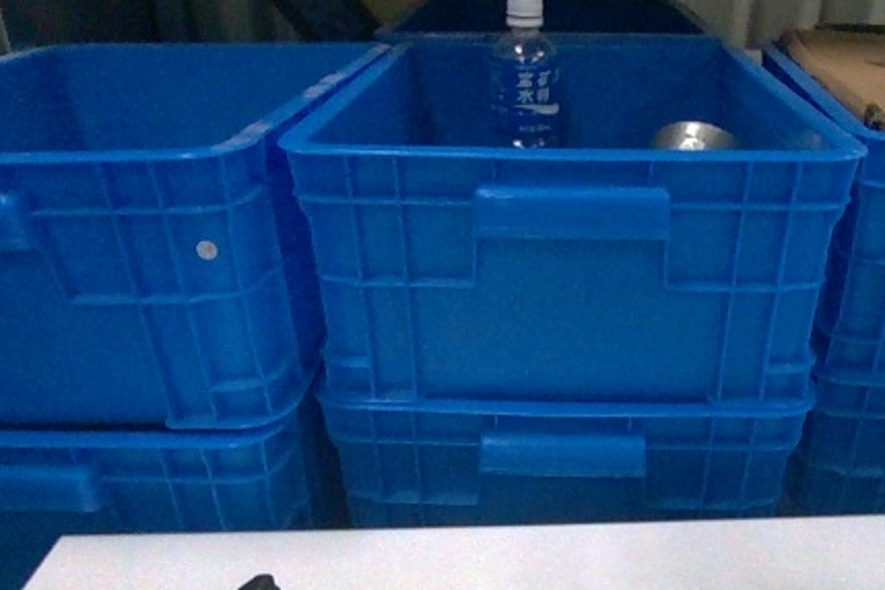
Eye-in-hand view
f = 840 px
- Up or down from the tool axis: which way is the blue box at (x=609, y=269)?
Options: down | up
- down
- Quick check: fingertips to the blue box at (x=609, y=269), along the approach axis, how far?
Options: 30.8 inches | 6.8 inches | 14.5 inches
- 14.5 inches
